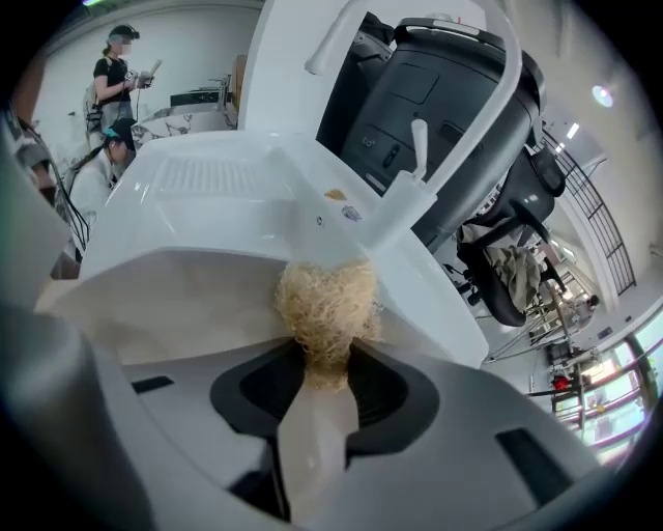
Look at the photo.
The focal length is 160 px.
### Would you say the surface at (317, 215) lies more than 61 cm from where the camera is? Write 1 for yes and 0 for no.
0

